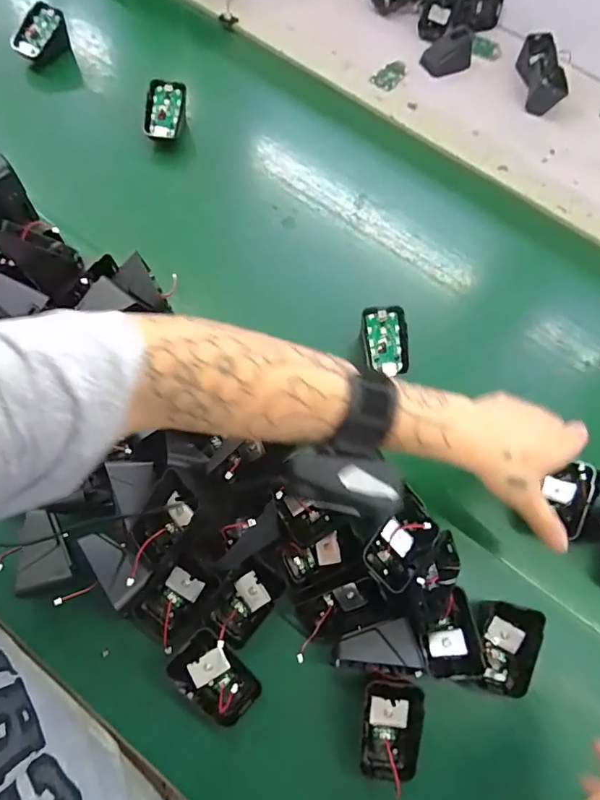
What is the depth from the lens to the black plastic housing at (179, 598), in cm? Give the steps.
Edge pixels: (199, 560), (146, 634)
Real span across the view ≈ 7.1 cm
Apparent span = sqrt((199 - 146)^2 + (634 - 560)^2) = 91 px
Focal length ≈ 480 px
Distance from the camera = focal length * real span / apparent span = 480 * 7.1 / 91 = 37.5 cm
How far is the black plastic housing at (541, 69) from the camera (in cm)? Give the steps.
Edge pixels: (531, 33), (549, 110)
Real span across the view ≈ 10.8 cm
Apparent span = sqrt((549 - 531)^2 + (110 - 33)^2) = 79 px
Distance from the camera = focal length * real span / apparent span = 480 * 10.8 / 79 = 65.6 cm
